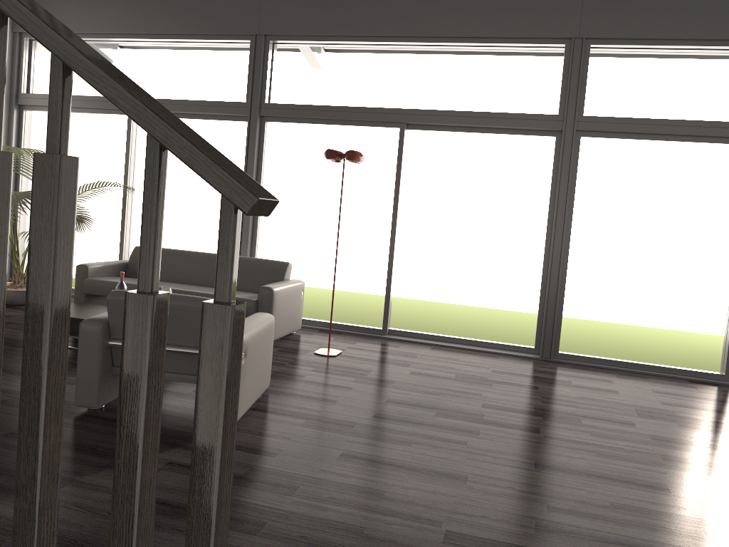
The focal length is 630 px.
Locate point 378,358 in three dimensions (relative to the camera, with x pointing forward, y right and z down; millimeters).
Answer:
(5564, 122, 966)

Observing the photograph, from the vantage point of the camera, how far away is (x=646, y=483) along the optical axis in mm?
3246

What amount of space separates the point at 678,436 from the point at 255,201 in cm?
414

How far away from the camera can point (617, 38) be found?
585cm

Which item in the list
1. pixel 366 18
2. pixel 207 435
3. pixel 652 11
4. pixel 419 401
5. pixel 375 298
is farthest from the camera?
pixel 375 298

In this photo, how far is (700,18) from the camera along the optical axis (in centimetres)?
564

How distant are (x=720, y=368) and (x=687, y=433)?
6.89 ft

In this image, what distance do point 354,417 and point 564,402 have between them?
67.1 inches

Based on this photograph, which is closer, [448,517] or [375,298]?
[448,517]

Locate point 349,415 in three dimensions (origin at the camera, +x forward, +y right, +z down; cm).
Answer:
(393, -9, 104)

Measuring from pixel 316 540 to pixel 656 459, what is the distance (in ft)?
7.28

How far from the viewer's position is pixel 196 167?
79 centimetres

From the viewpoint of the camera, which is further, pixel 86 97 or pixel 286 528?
pixel 86 97

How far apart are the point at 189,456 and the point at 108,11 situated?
19.4 feet

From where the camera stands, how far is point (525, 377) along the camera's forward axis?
5.31 metres

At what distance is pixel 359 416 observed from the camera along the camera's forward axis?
12.9 ft

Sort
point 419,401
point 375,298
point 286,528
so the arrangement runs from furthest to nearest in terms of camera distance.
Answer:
point 375,298 → point 419,401 → point 286,528

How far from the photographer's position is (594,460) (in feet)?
11.5

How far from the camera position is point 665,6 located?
570 centimetres

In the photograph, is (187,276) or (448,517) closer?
(448,517)

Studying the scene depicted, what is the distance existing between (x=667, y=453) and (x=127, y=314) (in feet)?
12.3

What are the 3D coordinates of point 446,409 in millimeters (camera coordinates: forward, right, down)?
(4241, 548, 1076)

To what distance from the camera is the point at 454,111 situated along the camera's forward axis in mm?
6268
